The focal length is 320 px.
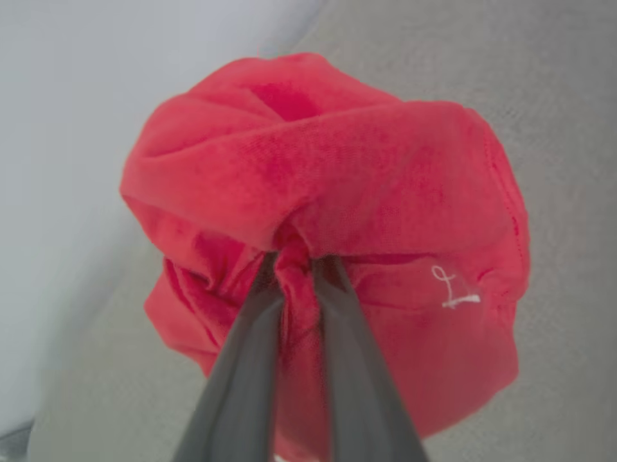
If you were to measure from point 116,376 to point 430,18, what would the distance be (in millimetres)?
543

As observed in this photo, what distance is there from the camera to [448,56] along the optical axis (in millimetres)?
332

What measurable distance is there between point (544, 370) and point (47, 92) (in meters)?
0.544

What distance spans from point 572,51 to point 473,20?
0.107 m

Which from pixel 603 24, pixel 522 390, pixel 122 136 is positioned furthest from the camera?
pixel 122 136

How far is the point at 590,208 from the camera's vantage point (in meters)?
0.270

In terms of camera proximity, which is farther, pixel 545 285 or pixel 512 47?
pixel 512 47

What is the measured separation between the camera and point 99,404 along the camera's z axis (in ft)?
1.146

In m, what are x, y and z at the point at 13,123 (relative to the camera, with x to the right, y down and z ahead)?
(-0.306, -0.112, 0.318)

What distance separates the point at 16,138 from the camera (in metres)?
0.329

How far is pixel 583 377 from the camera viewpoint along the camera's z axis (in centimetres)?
25.3

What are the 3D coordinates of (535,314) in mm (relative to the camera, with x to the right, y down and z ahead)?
(195, 72, 265)

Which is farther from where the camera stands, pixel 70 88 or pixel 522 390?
pixel 70 88

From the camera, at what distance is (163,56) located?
1.240 ft

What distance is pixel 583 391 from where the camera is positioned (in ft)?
0.826

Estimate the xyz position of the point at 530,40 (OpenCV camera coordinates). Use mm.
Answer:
(236, -203, 313)

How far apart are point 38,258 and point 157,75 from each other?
12.33 inches

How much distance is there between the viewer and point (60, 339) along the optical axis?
395mm

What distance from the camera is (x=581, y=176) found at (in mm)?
276

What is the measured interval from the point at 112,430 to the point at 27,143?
32.7cm

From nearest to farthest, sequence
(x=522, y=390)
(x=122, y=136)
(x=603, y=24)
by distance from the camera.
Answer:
(x=522, y=390), (x=603, y=24), (x=122, y=136)

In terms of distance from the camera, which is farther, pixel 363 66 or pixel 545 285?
pixel 363 66

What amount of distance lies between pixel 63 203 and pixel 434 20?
1.719ft
